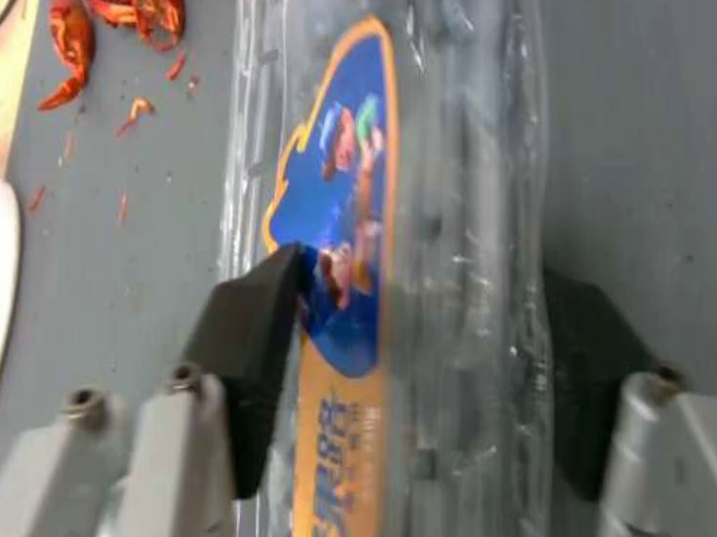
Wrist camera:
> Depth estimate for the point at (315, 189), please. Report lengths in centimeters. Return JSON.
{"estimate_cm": 12.6}
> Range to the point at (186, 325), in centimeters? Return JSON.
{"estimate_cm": 21.9}
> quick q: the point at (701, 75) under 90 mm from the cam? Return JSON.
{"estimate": false}
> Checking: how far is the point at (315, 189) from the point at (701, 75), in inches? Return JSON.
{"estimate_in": 3.8}
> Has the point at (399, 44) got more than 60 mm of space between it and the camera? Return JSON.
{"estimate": true}
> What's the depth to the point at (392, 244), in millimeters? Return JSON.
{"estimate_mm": 111}
